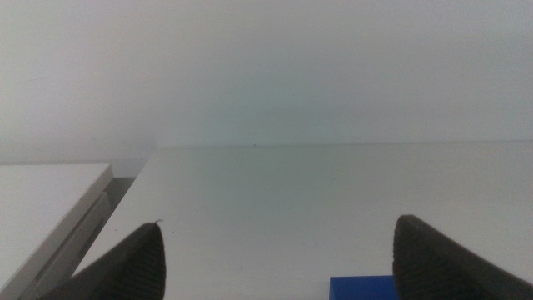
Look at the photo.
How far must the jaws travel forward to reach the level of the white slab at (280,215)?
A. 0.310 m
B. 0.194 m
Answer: A. 0.310 m
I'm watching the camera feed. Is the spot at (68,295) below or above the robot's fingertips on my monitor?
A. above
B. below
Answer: B. below
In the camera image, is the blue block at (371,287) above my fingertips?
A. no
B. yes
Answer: A. no
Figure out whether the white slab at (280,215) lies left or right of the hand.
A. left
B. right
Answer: B. right
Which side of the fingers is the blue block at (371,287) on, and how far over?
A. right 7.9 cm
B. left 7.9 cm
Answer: A. right 7.9 cm
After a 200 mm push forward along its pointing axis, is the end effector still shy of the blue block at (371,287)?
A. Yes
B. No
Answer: B. No
